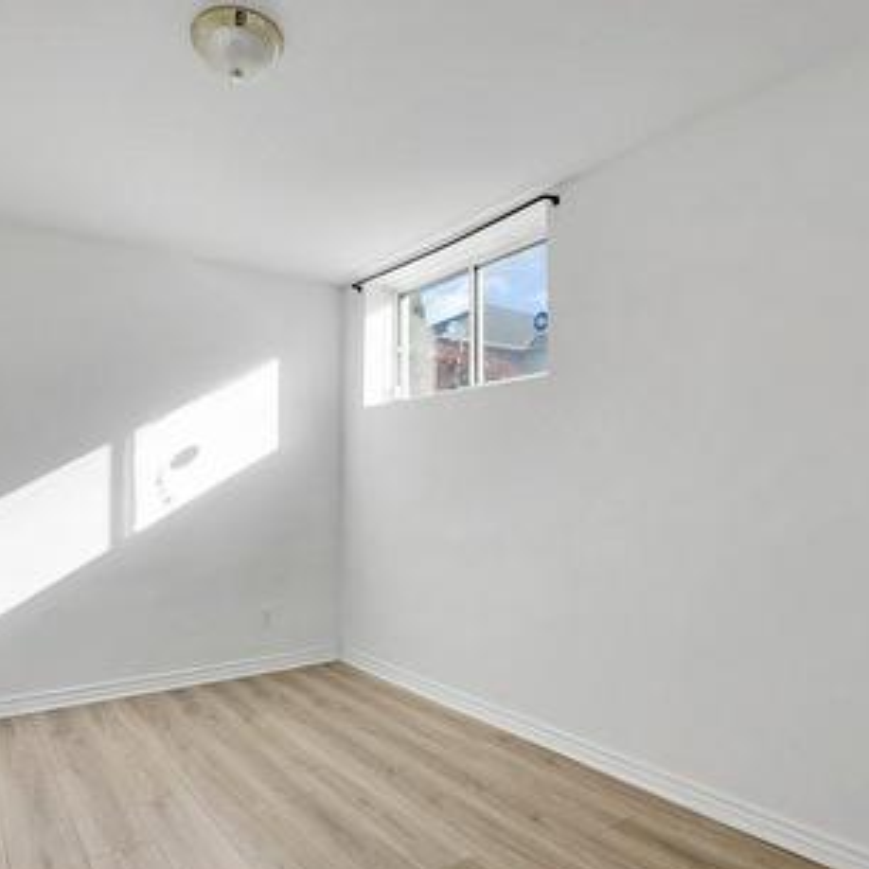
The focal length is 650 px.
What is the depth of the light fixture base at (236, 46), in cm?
189.0
